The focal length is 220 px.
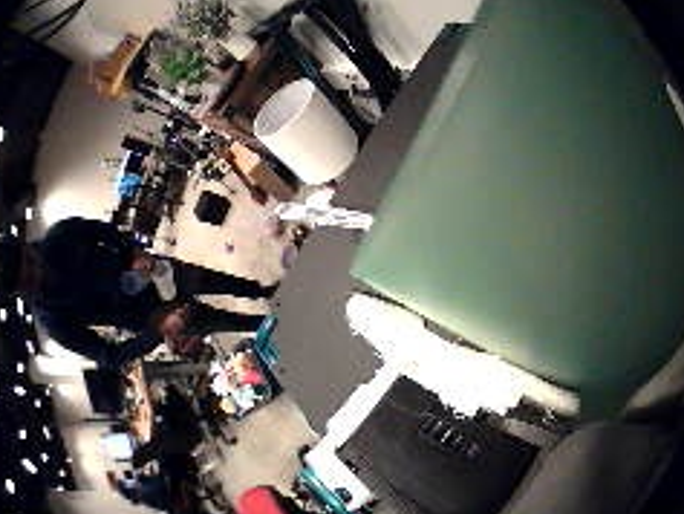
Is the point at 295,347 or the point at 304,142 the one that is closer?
the point at 295,347

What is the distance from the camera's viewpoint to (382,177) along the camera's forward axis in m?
0.371

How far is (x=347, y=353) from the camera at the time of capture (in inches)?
13.37

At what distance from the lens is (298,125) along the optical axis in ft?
2.254

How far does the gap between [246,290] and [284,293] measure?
38.67 inches

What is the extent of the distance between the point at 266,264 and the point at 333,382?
1.528m

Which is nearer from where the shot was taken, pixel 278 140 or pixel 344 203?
pixel 344 203

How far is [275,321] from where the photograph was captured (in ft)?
1.435

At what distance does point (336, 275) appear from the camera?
1.262ft

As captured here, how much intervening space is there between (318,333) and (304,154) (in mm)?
679

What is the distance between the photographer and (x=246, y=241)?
76.72 inches

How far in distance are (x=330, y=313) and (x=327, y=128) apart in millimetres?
708

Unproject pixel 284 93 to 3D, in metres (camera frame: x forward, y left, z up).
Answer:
(0.810, 0.240, 0.715)

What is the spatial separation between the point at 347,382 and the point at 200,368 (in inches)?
86.24

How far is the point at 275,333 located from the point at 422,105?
0.531 metres

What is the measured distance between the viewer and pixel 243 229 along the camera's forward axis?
2021 millimetres

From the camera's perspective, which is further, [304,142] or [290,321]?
[304,142]

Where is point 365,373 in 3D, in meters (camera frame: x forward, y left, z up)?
(0.314, -0.037, -0.179)

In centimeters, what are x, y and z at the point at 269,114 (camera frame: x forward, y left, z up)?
(83.3, 30.5, 62.8)

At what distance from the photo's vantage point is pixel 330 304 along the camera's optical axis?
0.378 metres

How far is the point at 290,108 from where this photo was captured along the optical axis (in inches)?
33.75
